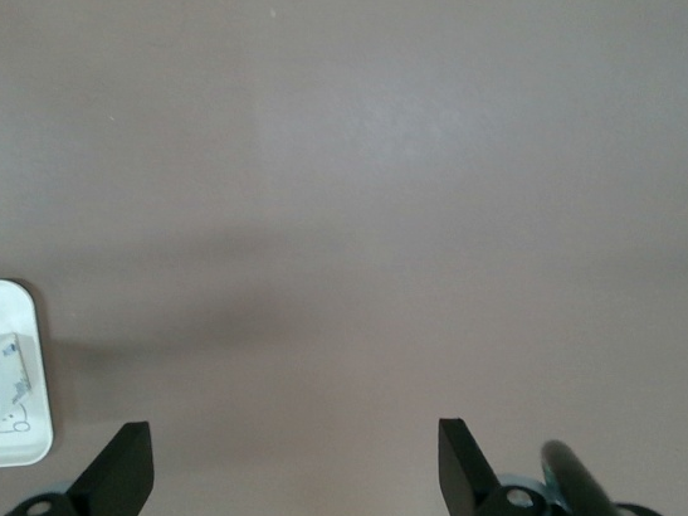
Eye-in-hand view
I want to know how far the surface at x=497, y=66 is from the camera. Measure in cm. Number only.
53.3
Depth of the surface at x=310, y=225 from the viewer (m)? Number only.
0.547
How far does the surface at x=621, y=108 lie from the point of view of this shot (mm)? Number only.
551
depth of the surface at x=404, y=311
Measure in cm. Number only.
57.2
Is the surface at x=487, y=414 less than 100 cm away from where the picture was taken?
Yes
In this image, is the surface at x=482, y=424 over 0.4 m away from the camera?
Yes
